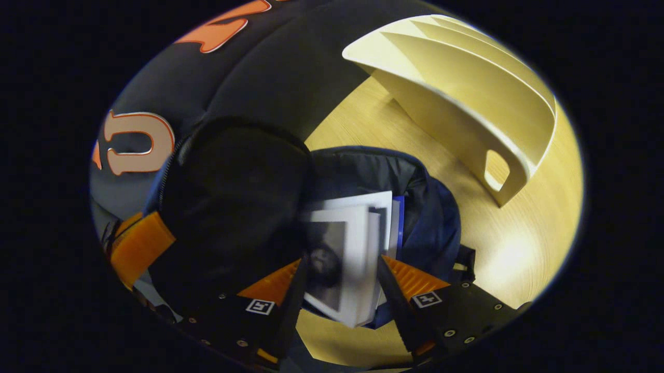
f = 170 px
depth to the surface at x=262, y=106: 31.8 cm
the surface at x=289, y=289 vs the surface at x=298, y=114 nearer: the surface at x=289, y=289
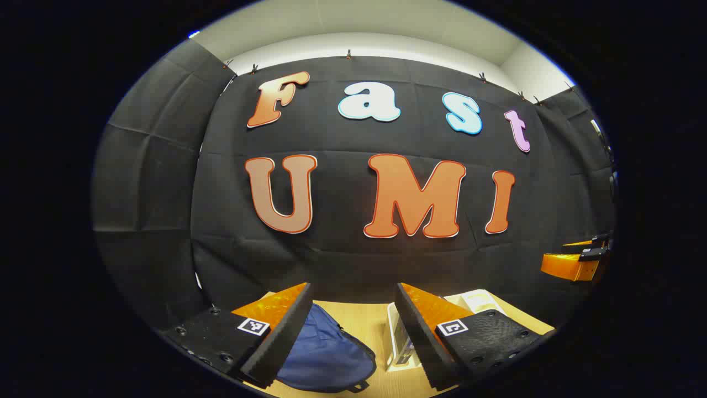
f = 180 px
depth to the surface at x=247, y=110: 62.7 cm
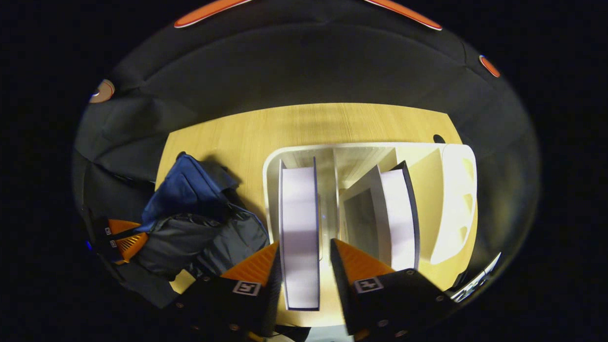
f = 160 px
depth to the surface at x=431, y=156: 19.5 cm
